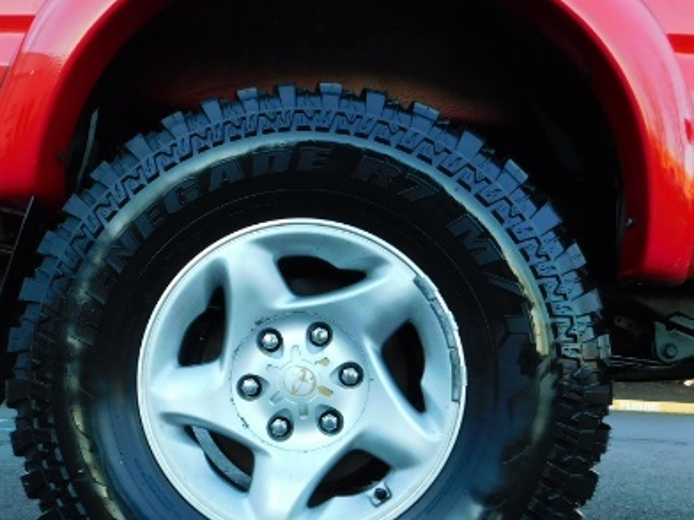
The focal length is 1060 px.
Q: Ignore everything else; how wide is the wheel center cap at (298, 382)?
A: 18 centimetres
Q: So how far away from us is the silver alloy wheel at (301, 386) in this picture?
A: 143 centimetres
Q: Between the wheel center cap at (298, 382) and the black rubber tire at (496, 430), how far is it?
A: 27 centimetres
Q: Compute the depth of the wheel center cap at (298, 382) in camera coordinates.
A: 143 centimetres
